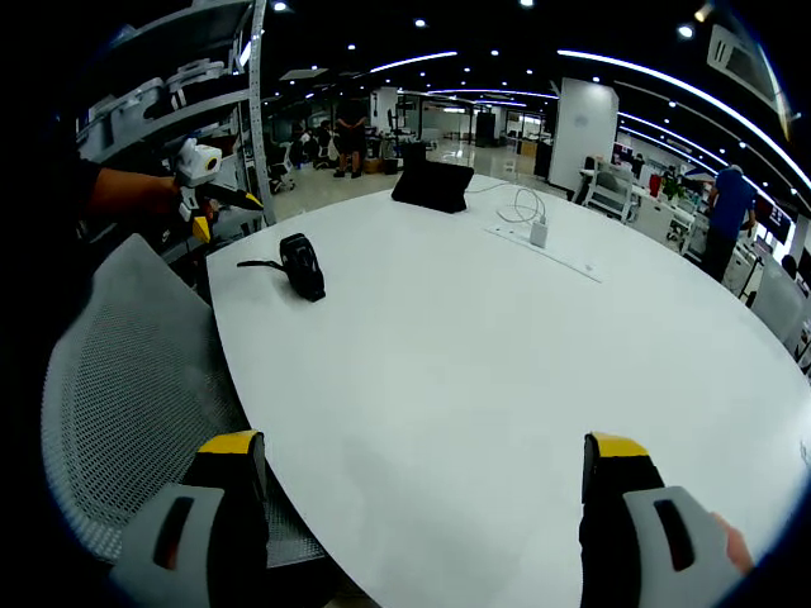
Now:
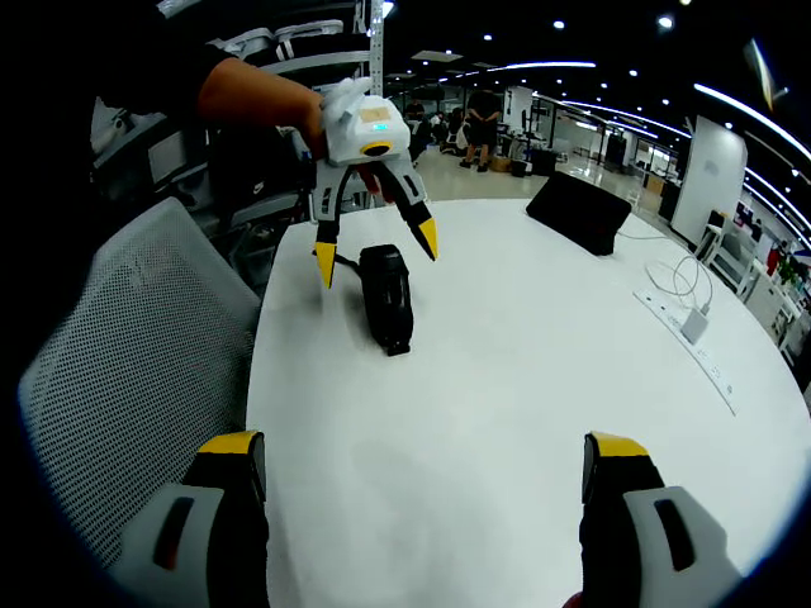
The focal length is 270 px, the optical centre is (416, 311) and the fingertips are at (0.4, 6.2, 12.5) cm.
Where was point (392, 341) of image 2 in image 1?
[313, 292]
